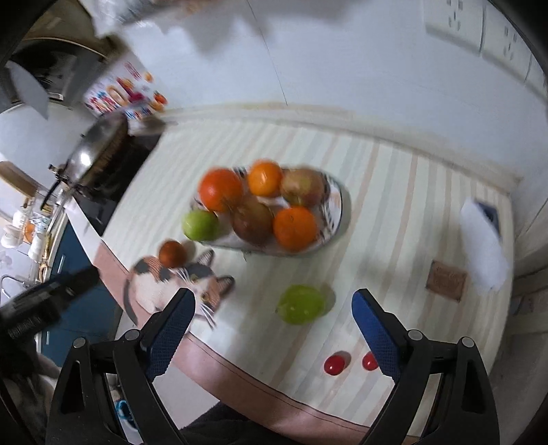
### In a horizontally mirrored copy of this shot, the small brown card located at column 446, row 280 sits on which side of the orange located at column 295, row 227, right or left?
Left

### Sweeping across the picture rightward, which of the small brown card located at column 446, row 280 or the green fruit located at column 301, row 305 gets touched first?
The green fruit

### If y coordinates were measured upward from the bottom edge of the photo, which of the orange located at column 295, row 227 or the green fruit located at column 301, row 305 would have the larger y?
The orange

